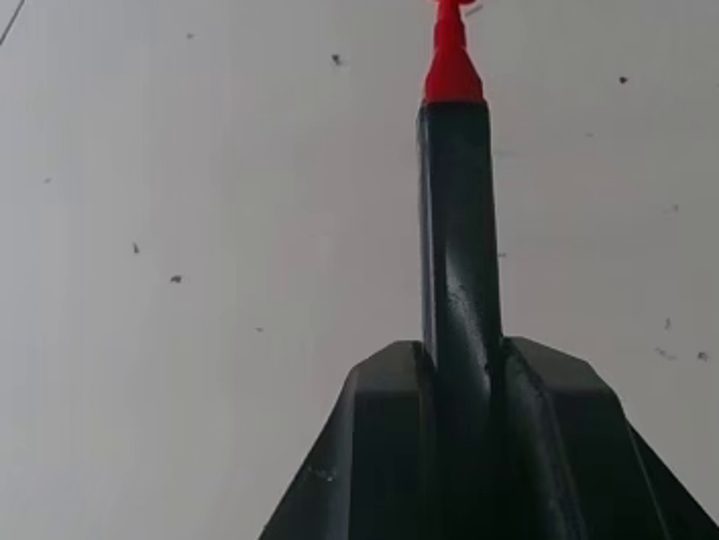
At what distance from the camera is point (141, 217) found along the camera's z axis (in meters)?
0.239

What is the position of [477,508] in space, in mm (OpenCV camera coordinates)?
(12, 24, 81)

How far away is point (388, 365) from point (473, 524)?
20 millimetres

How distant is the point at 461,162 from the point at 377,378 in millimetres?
31

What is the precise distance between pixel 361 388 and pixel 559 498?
0.022 meters

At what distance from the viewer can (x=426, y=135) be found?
0.101 metres

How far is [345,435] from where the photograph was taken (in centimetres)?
7.3

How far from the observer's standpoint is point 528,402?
0.252ft

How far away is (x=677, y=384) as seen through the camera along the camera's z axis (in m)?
0.172

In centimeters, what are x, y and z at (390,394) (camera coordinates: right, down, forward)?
(0.3, 1.2, 7.5)

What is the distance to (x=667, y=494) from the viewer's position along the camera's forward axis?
68 mm

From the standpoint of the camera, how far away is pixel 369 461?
6.8 cm

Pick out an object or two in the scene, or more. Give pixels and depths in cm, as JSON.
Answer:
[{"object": "marker", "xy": [461, 259], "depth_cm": 9.4}]

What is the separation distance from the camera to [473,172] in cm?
9.8
